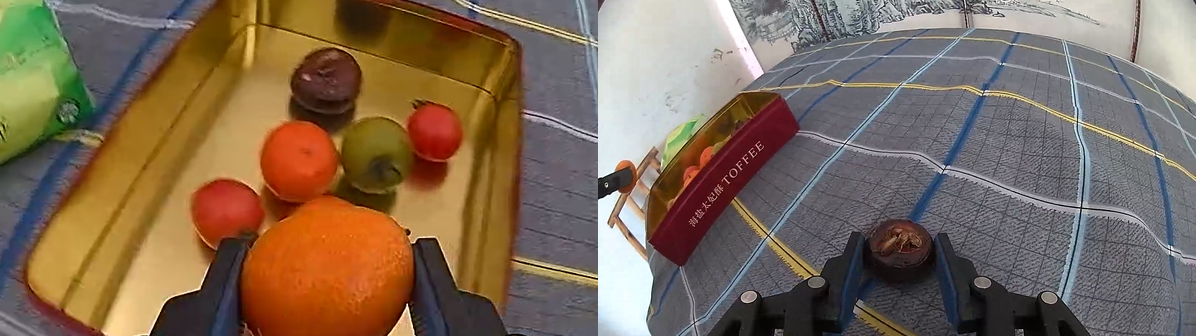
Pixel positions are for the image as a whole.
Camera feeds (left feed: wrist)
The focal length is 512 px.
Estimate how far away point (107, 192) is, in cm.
21.6
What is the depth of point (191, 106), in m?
0.28
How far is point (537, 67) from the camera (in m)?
0.35
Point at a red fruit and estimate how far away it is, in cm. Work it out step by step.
Location: (226, 206)
Edges: (192, 218), (261, 202)
Span in the image = √((261 − 192)² + (218 − 202)²) = 71 px
Physical span ≈ 3.2 cm
Depth = focal length × physical span / span in the image = 512 × 3.2 / 71 = 23.1 cm
